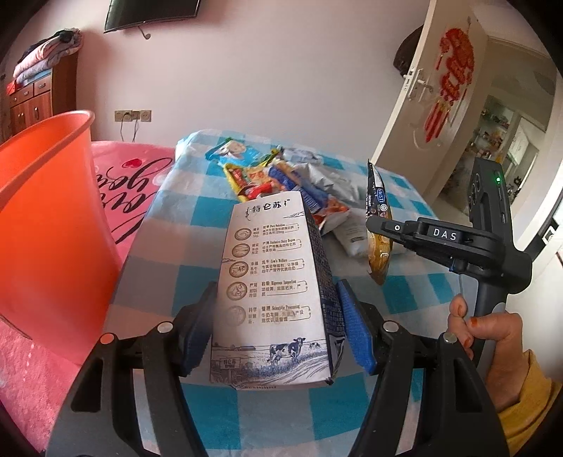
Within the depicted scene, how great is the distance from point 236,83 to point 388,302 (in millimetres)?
1422

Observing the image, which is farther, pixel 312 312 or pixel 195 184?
pixel 195 184

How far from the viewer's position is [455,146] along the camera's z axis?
1.242m

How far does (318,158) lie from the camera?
1.335ft

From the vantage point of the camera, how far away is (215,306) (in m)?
0.100

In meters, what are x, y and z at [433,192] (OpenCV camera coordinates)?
(1.434, -0.339, 1.598)

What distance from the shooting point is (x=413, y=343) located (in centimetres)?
6.1

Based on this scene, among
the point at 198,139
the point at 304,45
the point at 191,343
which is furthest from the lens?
the point at 304,45

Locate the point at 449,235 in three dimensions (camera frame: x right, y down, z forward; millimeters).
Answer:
(130, 4, 126)

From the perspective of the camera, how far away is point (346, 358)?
16.6 cm

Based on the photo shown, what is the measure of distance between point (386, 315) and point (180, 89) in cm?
157.2

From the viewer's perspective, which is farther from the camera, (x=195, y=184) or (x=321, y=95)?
(x=321, y=95)

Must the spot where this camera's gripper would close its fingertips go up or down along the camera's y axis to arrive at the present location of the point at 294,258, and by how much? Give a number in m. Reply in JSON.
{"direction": "up", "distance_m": 0.020}

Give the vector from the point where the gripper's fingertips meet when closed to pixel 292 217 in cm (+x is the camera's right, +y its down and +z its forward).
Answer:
(0.9, -4.3, 0.8)

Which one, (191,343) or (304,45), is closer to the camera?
(191,343)

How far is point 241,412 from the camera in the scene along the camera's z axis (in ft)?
0.380

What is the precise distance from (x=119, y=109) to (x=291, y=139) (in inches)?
53.18

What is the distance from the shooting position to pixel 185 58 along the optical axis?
0.962m

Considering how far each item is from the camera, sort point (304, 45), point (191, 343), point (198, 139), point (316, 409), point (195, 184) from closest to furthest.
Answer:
point (191, 343) → point (316, 409) → point (195, 184) → point (198, 139) → point (304, 45)

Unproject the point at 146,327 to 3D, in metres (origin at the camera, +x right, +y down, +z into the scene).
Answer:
(-0.109, 0.082, 0.142)

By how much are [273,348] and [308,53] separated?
147.7 cm

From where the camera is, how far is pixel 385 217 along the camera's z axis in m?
0.206

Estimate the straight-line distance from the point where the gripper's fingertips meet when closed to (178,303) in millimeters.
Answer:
99

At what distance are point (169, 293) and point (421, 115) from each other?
1426mm

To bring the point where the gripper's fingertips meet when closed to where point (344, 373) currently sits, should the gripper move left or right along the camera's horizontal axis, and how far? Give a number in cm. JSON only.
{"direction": "right", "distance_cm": 5.9}

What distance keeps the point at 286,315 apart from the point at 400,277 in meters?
0.237

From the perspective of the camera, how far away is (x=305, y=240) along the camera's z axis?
0.402 feet
